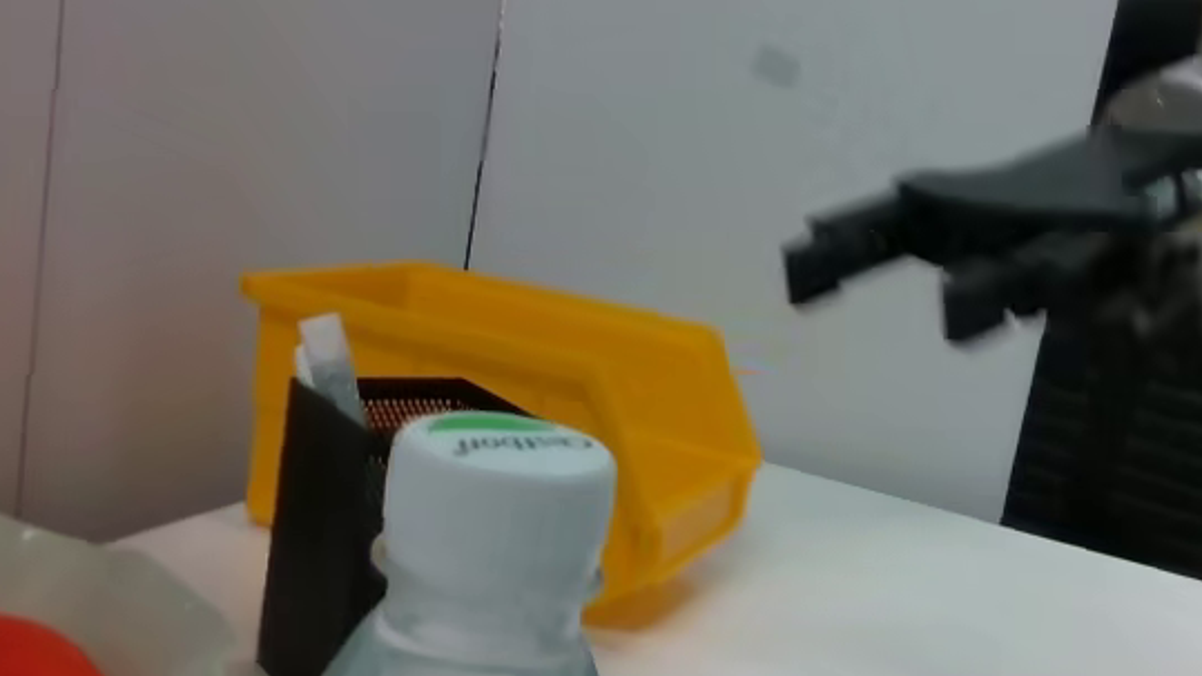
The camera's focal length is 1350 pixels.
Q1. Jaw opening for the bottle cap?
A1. Around 1.2in.

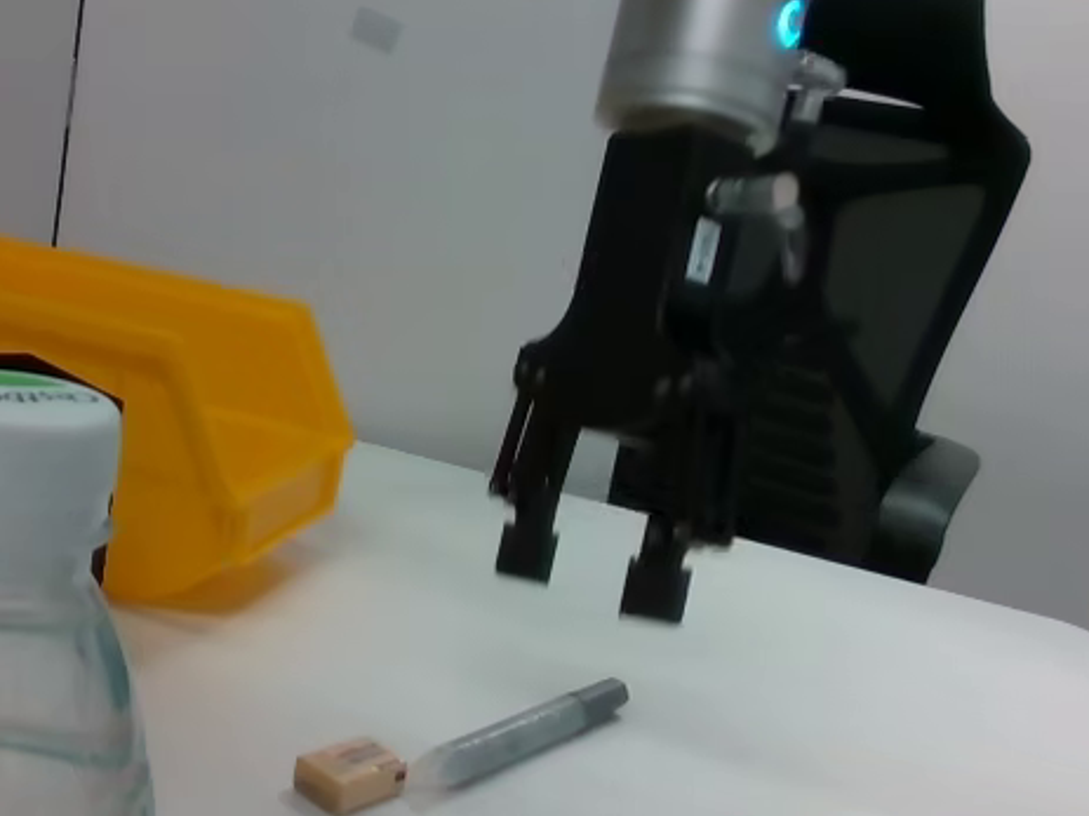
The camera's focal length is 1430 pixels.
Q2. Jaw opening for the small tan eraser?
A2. Around 0.9in.

